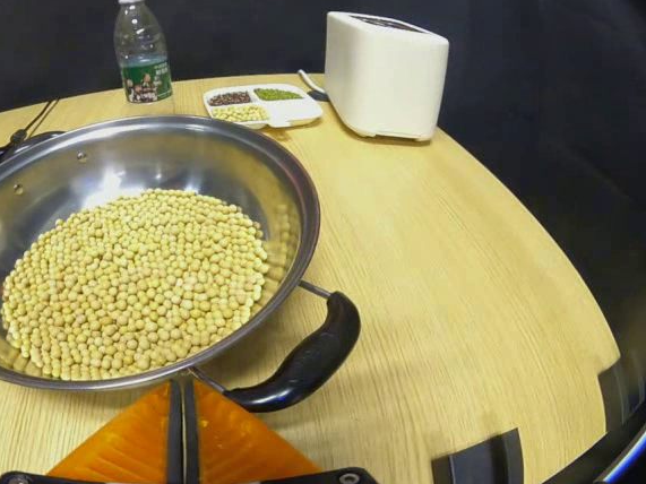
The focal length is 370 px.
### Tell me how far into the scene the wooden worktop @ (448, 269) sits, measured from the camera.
Looks like 27.9 cm.

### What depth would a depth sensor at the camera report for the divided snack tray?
50.2 cm, roughly.

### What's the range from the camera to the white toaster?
It's about 38.0 cm away.

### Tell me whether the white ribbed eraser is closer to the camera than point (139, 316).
I can't spot any white ribbed eraser.

